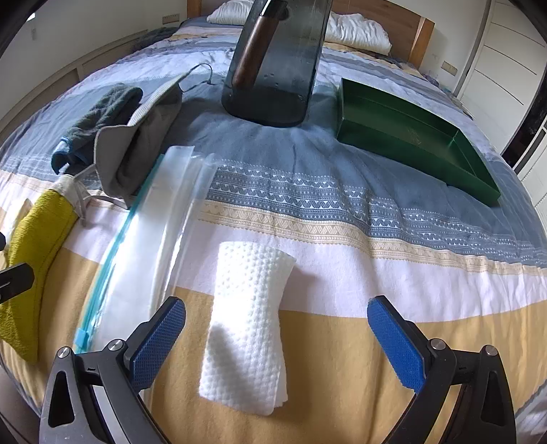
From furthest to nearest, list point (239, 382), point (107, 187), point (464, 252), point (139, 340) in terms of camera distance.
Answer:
point (464, 252), point (107, 187), point (239, 382), point (139, 340)

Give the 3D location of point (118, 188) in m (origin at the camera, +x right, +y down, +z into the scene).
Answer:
(-0.139, -0.032, 0.163)

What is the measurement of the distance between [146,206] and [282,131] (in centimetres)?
19.5

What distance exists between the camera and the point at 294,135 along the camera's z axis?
0.276 m

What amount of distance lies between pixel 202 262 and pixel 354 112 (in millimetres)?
355

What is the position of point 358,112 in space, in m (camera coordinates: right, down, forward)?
(0.153, -0.202, 0.349)

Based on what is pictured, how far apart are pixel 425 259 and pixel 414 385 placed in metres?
0.169

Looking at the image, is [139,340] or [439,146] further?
[439,146]

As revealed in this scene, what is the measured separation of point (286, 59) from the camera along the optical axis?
230 millimetres

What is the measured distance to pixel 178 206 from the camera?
0.170 meters

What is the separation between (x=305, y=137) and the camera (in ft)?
0.894

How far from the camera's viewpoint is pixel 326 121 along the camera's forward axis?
310 millimetres

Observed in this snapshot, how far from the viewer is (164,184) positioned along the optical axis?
0.177 meters

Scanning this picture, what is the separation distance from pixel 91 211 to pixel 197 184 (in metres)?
0.122

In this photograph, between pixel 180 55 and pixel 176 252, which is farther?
pixel 180 55

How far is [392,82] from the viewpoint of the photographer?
0.566m

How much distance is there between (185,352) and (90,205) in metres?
0.177

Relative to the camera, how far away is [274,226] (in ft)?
0.614

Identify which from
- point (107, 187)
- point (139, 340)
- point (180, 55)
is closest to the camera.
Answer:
point (139, 340)

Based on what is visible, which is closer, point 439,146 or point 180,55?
point 439,146

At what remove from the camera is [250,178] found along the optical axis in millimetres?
216

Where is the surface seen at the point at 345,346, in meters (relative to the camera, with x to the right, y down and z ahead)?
(0.049, 0.083, 0.126)

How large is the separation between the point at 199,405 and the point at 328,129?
1.109 ft
